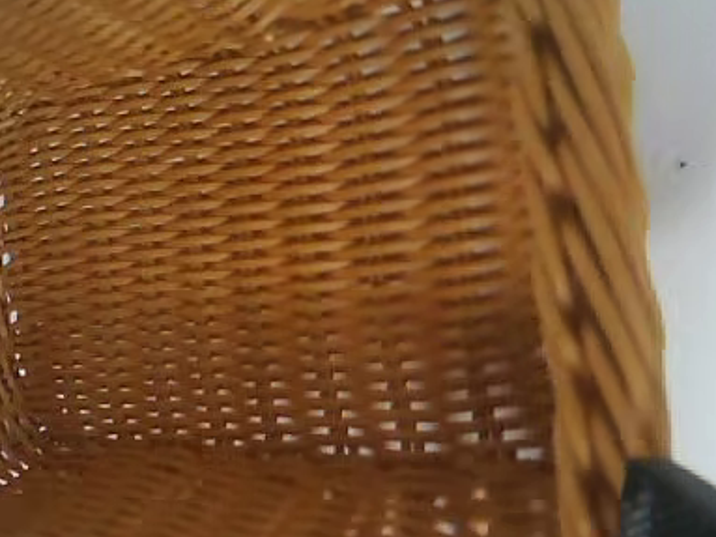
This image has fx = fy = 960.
When the spot at column 644, row 534 and the spot at column 455, row 446 are compared by distance to the camera, the closer is the spot at column 644, row 534.
From the viewpoint of this photo, the spot at column 481, row 347 is 11.6 inches away.
The distance between the lens and the spot at column 681, row 270 is 11.5 inches.
In camera coordinates, the spot at column 427, row 195 has a depth of 11.9 inches.
